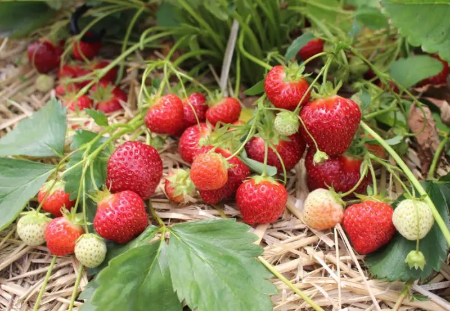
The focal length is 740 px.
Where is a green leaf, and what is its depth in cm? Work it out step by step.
Position in the image: (95, 164)
Edge pixels: (74, 199), (92, 131)
Size in pixels = sqrt((92 - 74)^2 + (199 - 131)^2) = 70 px
True size: about 4.0 cm
Distance = focal length * true size / size in pixels = 740 * 4.0 / 70 = 42.3 cm
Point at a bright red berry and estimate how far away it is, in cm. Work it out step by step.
Position in the image: (331, 124)
Edge pixels: (302, 137), (359, 109)
Size in pixels = sqrt((359 - 302)^2 + (137 - 109)^2) = 64 px
True size: about 3.4 cm
Distance = focal length * true size / size in pixels = 740 * 3.4 / 64 = 39.3 cm
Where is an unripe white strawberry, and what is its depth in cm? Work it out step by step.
Position in the image: (413, 219)
Edge pixels: (398, 204), (427, 233)
Size in pixels = sqrt((427 - 398)^2 + (233 - 204)^2) = 41 px
True size: about 2.1 cm
Distance = focal length * true size / size in pixels = 740 * 2.1 / 41 = 37.9 cm
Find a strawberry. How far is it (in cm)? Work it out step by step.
Position in the image: (282, 148)
Edge pixels: (245, 150), (304, 151)
Size in pixels = sqrt((304 - 245)^2 + (151 - 150)^2) = 59 px
True size: about 3.4 cm
Distance = focal length * true size / size in pixels = 740 * 3.4 / 59 = 42.6 cm
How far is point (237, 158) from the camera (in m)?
0.416
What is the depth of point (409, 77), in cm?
47.8
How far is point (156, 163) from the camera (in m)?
0.423
